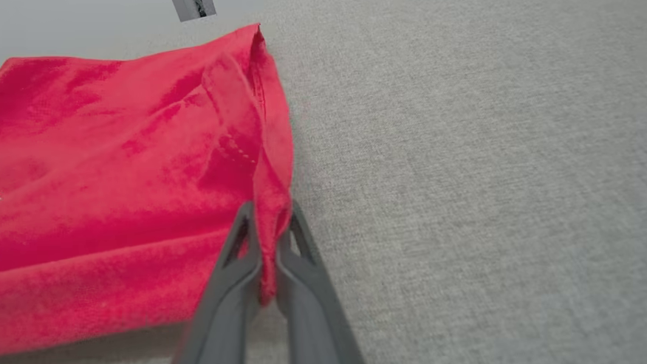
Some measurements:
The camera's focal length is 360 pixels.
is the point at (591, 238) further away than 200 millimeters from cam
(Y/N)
N
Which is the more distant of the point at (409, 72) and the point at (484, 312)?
The point at (409, 72) lies farther out.
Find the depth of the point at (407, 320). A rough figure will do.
About 124 millimeters.
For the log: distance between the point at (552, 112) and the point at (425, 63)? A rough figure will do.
70 millimeters
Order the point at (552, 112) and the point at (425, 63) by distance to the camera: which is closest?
The point at (552, 112) is nearer.
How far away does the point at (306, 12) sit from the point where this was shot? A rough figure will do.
Roughly 300 millimeters from the viewpoint.
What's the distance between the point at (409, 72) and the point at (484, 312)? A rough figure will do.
Roughly 138 millimeters in a straight line.
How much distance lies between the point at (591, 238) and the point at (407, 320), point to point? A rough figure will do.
They're about 75 millimeters apart.
